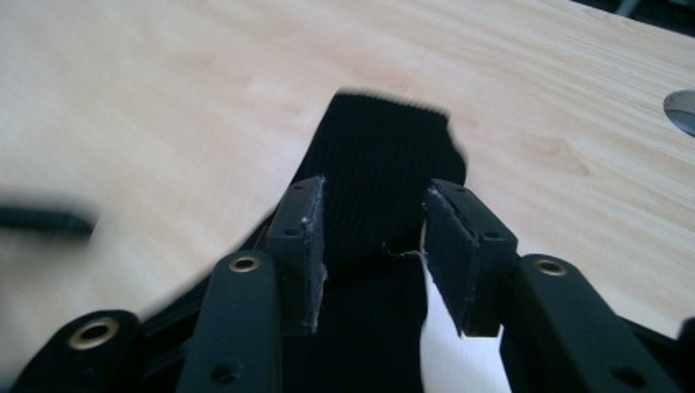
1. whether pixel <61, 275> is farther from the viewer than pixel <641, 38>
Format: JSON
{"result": false}
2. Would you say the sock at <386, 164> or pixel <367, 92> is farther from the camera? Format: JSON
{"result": "pixel <367, 92>"}
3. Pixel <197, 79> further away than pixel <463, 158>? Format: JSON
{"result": true}
